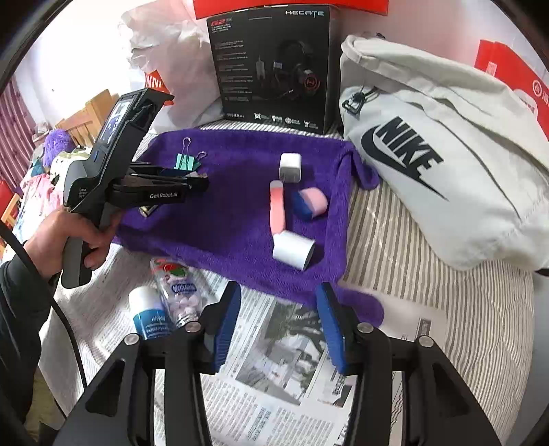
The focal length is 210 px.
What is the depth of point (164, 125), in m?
0.36
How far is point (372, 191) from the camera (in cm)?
25.8
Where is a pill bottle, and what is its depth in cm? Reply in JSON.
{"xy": [178, 292], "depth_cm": 16.1}
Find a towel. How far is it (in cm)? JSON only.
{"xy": [240, 213], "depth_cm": 24.1}
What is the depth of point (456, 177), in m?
0.14
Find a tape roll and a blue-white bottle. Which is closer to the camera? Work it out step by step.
Tape roll: pixel (293, 249), depth ≈ 18.1 cm
Blue-white bottle: pixel (148, 314), depth ≈ 14.9 cm
Compare the depths: 14.9 < 18.1
Closer to the camera: blue-white bottle
